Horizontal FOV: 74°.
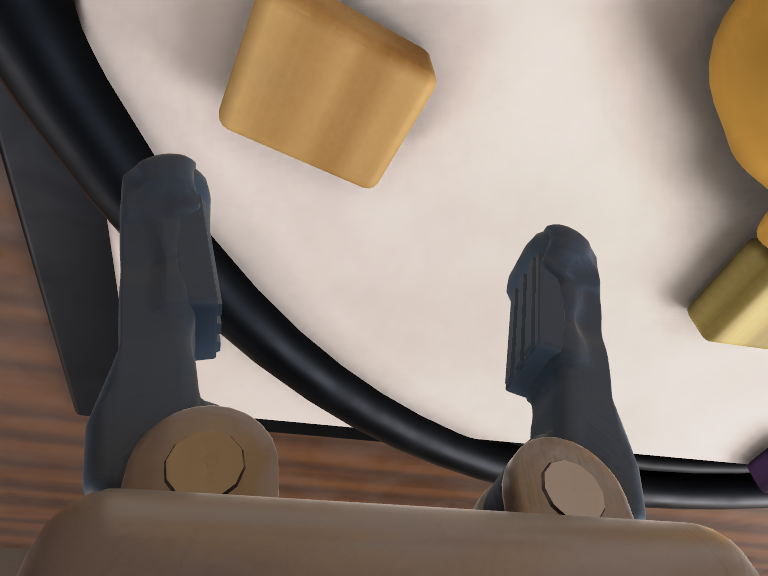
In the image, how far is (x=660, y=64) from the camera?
0.194 meters

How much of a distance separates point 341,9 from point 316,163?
1.98 inches

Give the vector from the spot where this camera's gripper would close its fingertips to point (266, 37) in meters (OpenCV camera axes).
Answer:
(-0.033, -0.062, 0.033)

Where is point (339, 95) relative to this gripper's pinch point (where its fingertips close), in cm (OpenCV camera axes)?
(-1.2, -4.9, 4.7)

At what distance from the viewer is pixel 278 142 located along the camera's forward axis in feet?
0.588

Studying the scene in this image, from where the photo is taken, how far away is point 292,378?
0.293 m

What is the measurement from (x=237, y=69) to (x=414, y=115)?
0.195 ft

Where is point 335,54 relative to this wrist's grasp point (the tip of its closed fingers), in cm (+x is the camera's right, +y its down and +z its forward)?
(-1.2, -5.9, 3.8)

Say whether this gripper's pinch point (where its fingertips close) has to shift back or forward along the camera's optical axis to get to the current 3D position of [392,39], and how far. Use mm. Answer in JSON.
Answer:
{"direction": "forward", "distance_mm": 48}

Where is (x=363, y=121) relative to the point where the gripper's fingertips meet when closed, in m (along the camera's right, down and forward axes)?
(-0.004, -0.043, 0.053)

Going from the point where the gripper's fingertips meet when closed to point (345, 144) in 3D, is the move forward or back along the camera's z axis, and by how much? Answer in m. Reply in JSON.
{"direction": "forward", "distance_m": 0.059}

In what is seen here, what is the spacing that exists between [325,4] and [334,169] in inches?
2.09

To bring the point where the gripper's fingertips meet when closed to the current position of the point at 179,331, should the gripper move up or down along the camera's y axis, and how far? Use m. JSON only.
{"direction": "down", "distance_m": 0.021}

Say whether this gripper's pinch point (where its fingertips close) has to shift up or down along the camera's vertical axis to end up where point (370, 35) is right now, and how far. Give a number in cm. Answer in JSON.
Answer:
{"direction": "up", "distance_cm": 6.5}

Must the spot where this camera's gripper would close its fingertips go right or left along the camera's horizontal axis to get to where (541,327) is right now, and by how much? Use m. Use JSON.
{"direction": "right", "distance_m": 0.033}

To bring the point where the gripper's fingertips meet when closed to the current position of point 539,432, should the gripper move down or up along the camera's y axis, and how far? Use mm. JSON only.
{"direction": "down", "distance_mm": 40}

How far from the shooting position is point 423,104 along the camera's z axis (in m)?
0.174

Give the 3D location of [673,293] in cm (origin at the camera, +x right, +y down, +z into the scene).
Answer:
(15.9, 0.3, 28.1)

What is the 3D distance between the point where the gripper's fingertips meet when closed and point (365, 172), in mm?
73

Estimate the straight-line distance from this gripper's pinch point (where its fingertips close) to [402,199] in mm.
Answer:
113
